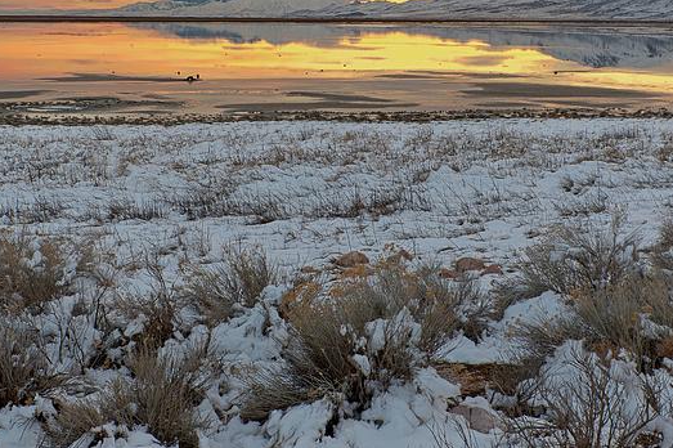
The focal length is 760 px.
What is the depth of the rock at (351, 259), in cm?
690.4
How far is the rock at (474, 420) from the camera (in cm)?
379.5
